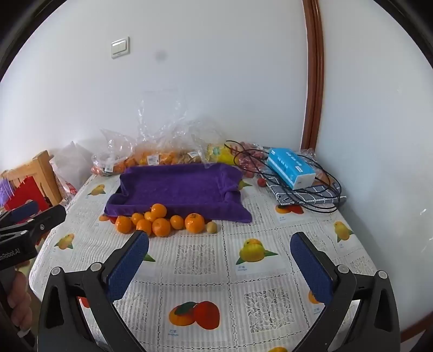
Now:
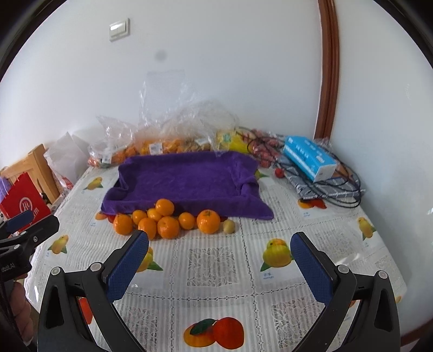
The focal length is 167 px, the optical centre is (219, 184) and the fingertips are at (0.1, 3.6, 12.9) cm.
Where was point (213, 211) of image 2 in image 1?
[198, 214]
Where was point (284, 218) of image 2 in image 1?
[261, 221]
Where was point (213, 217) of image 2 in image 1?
[198, 219]
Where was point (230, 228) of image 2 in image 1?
[212, 229]
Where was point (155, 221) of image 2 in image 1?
[150, 222]
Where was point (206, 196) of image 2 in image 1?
[195, 202]
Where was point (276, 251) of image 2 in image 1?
[252, 249]
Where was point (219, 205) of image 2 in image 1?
[204, 209]
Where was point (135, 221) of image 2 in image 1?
[134, 222]
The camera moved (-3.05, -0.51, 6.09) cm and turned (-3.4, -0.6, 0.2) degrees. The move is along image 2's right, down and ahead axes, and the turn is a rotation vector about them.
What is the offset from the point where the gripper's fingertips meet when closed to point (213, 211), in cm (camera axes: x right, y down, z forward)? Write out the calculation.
Same point in image 1: (198, 214)
Lens distortion: small
Without the rotation = (198, 214) rotated by (3.4, 0.6, -0.2) degrees = (200, 204)
Disparity in x = 200 - 213 = -13 px
Pixels from centre = 200 - 219 = -19 px
Depth = (focal length × move right - pixels from centre × move ahead) / disparity = (167 × (-3.05) - (-19) × 6.09) / (-13) = (-509.35 - (-115.71)) / (-13) = -393.64 / (-13) = 30.3 cm
Right of the camera ≈ -1.2 cm
Down from the camera ≈ 5.0 cm
Offset = (right, down, depth) - fingertips = (-1.2, 5.0, 30.3) - (0.1, 3.6, 12.9) = (-1.3, 1.4, 17.4) cm
Would closing now pinch that exact spot? no
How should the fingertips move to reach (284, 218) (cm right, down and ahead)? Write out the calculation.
Same point in image 1: (261, 221)
Lens distortion: too large to triangulate
Depth ≈ 32.4 cm
Right of the camera ≈ 13.5 cm
Down from the camera ≈ 7.0 cm
Offset = (right, down, depth) - fingertips = (13.5, 7.0, 32.4) - (0.1, 3.6, 12.9) = (13.4, 3.4, 19.5) cm
Would closing now pinch that exact spot? no
